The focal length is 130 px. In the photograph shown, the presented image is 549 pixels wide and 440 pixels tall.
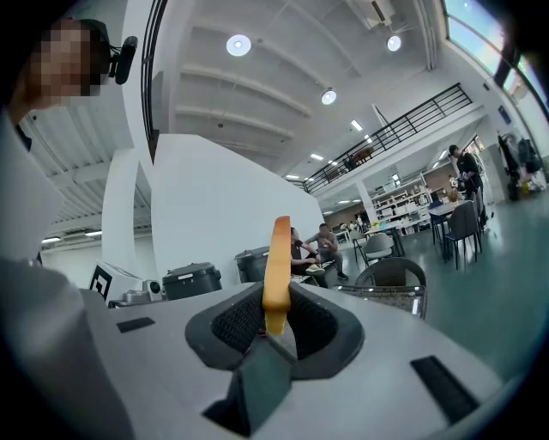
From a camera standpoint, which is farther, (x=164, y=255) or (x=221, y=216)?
(x=221, y=216)

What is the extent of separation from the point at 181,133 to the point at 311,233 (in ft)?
19.398

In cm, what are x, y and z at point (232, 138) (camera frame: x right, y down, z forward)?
(-193.2, -349.4, 499.8)

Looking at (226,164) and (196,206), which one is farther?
(226,164)

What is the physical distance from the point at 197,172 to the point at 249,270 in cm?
177.2

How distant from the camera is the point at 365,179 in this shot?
13.408 feet

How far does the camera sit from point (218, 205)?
1.967 m

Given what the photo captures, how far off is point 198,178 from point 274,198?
1.499 metres

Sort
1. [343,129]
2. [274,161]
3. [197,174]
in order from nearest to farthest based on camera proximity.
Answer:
1. [197,174]
2. [343,129]
3. [274,161]

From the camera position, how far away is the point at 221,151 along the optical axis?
235.1cm

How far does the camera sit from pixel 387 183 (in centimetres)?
355.2

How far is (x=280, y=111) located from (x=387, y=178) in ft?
17.892

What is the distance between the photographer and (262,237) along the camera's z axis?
2.264 m

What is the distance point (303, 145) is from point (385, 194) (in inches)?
173.14

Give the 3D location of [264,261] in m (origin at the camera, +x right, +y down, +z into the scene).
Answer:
(-0.137, 0.503, 1.479)

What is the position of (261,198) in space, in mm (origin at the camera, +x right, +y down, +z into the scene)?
(-296, -391, 2525)

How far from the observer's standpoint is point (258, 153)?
628.1 cm

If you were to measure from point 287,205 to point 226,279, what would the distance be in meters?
1.940

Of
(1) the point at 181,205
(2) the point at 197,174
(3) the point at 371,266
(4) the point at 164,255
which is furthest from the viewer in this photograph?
(2) the point at 197,174

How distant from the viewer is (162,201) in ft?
4.890

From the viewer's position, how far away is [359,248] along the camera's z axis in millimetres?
2684

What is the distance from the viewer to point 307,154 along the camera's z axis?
20.041 ft

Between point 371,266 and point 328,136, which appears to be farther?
point 328,136
